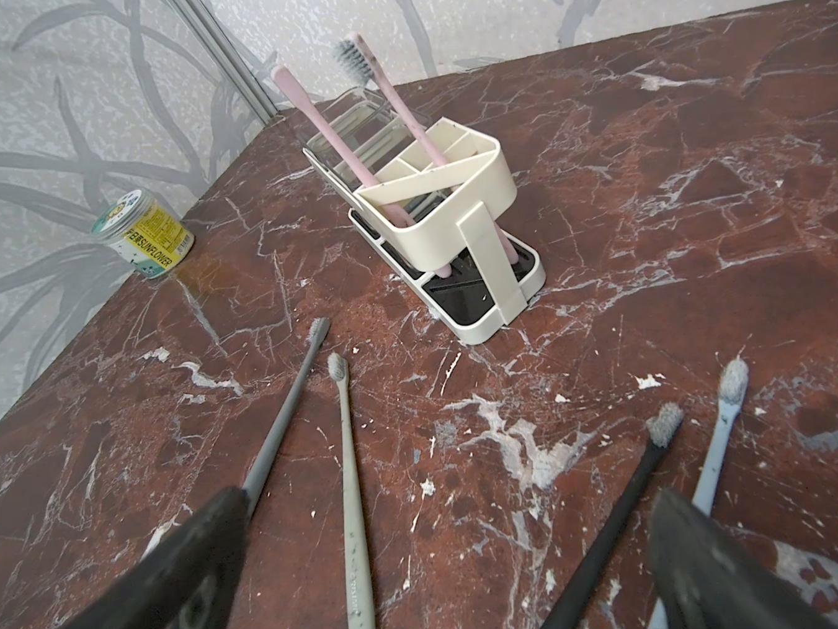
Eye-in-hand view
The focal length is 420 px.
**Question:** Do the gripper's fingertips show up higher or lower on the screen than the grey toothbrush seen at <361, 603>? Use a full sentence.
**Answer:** In the photo, the gripper's fingertips appear higher than the grey toothbrush seen at <361, 603>.

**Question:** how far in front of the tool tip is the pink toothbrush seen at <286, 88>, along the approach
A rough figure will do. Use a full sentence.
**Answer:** The approach depth from the fingertips to the pink toothbrush seen at <286, 88> is about 18cm.

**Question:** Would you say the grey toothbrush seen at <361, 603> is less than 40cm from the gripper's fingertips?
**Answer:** Yes.

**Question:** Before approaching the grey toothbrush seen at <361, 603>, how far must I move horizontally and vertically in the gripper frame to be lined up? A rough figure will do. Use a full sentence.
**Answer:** The alignment correction needed for the grey toothbrush seen at <361, 603> in the gripper frame is 5cm to the left and 16cm down.

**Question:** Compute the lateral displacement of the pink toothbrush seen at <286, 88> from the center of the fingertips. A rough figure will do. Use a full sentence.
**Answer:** Seen from the wrist camera, the pink toothbrush seen at <286, 88> is offset from the fingertips by 9cm to the left.

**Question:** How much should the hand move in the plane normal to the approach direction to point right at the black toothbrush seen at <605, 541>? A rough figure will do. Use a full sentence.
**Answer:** Aligning the claw with the black toothbrush seen at <605, 541> in the end effector's frame takes 8cm to the right and 11cm down.

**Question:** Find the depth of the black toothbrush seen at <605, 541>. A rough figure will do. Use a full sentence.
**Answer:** The camera sees the black toothbrush seen at <605, 541> at a depth of 20cm.

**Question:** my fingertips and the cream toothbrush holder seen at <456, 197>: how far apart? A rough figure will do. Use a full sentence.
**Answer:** The Euclidean distance from the gripper fingertips to the cream toothbrush holder is 16cm.

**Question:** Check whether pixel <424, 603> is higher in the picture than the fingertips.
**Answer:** No.

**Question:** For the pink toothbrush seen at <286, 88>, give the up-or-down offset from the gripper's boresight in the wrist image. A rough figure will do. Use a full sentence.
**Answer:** Looking through the wrist camera, the vertical separation between the gripper's forward line and the pink toothbrush seen at <286, 88> is 7cm up.

